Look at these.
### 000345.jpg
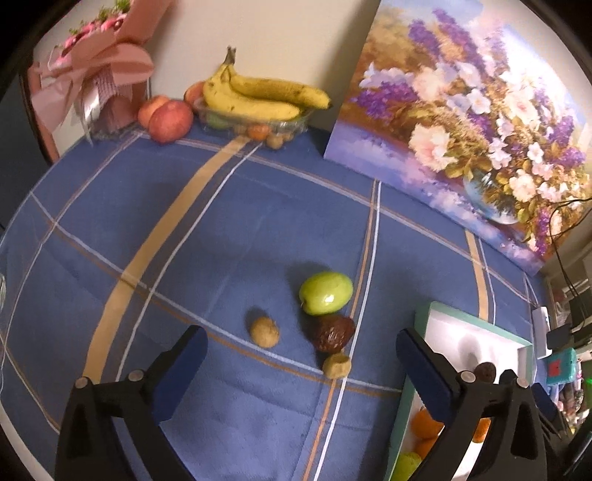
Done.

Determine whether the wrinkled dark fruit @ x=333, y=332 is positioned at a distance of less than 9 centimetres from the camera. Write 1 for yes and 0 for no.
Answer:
0
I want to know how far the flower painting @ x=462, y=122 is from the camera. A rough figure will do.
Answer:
The flower painting @ x=462, y=122 is at a depth of 22 centimetres.
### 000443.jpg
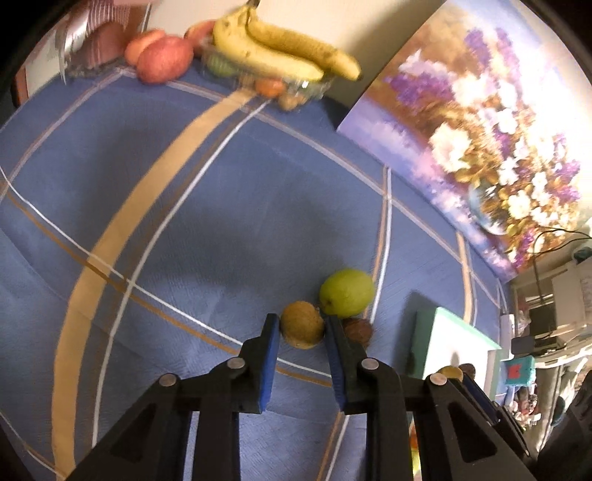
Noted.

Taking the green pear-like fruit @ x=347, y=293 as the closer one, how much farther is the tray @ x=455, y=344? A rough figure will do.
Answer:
The distance from the camera to the tray @ x=455, y=344 exceeds that to the green pear-like fruit @ x=347, y=293 by 9 centimetres.
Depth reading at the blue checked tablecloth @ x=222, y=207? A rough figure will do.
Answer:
From where the picture was taken, the blue checked tablecloth @ x=222, y=207 is about 18 centimetres away.
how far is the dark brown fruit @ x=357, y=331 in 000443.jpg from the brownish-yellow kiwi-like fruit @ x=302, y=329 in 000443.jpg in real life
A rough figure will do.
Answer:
The vector from the brownish-yellow kiwi-like fruit @ x=302, y=329 in 000443.jpg to the dark brown fruit @ x=357, y=331 in 000443.jpg has a length of 7 centimetres.
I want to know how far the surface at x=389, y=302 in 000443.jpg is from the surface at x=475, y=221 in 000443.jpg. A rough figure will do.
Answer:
The distance separating the surface at x=389, y=302 in 000443.jpg and the surface at x=475, y=221 in 000443.jpg is roughly 29 centimetres.
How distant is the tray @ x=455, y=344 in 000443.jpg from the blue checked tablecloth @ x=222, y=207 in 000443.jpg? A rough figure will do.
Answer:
The Euclidean distance from the blue checked tablecloth @ x=222, y=207 in 000443.jpg to the tray @ x=455, y=344 in 000443.jpg measures 35 centimetres.
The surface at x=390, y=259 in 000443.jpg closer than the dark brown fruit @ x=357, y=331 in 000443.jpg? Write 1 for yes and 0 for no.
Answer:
0
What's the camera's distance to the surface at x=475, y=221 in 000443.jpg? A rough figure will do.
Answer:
The surface at x=475, y=221 in 000443.jpg sits 33 centimetres from the camera.
